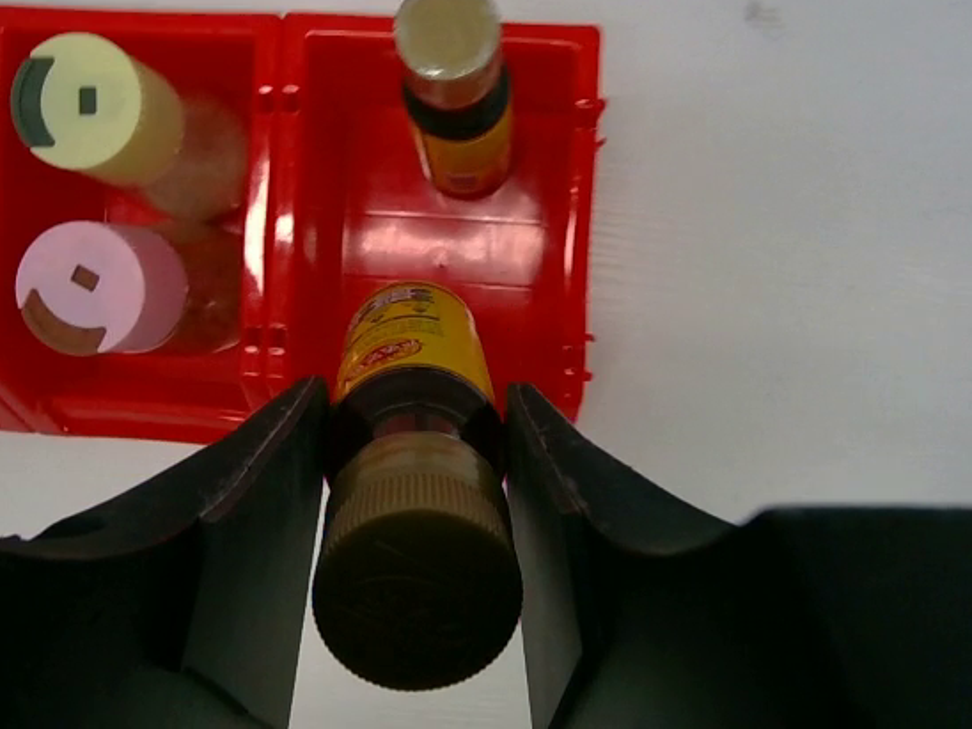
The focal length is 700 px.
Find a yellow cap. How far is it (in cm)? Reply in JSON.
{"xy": [98, 116], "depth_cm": 23.3}
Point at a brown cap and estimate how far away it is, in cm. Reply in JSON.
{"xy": [417, 586], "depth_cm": 9.3}
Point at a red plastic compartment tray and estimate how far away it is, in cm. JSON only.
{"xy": [341, 219], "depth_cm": 32.6}
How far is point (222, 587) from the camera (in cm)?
8.2
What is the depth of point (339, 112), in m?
0.30
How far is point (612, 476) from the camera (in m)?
0.09
